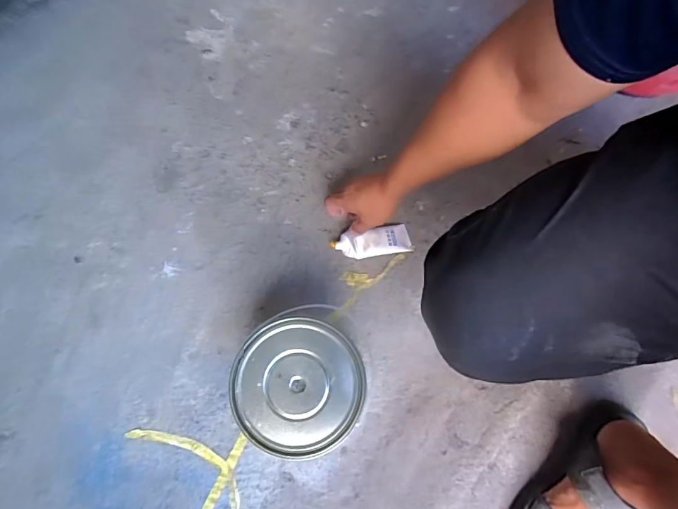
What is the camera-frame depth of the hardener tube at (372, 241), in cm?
67.6
